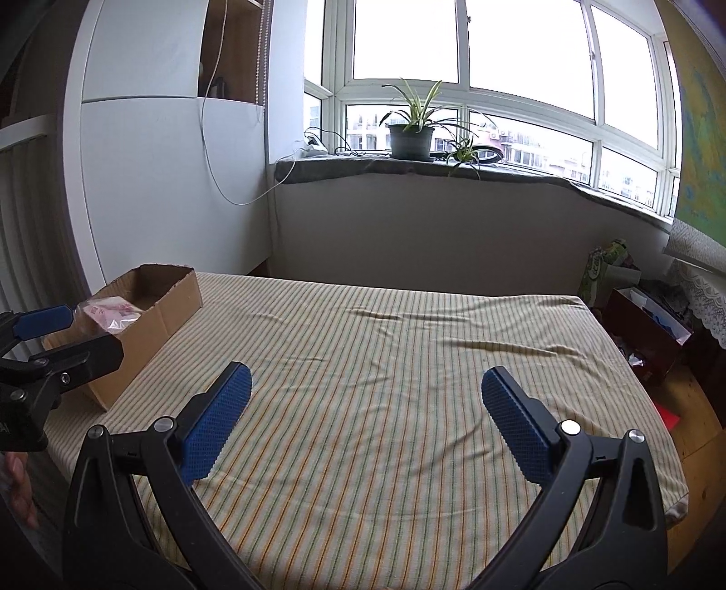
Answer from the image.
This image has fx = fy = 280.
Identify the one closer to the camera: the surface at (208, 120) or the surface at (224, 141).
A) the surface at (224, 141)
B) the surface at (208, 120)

B) the surface at (208, 120)

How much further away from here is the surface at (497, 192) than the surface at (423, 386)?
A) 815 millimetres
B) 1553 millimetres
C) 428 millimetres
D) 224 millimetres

C) 428 millimetres

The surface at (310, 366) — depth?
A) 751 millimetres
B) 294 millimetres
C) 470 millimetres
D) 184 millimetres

B) 294 millimetres

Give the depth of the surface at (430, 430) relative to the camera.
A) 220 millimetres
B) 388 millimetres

A) 220 millimetres

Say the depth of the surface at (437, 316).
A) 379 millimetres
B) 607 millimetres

A) 379 millimetres

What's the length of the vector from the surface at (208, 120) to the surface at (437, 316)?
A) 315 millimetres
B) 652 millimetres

B) 652 millimetres

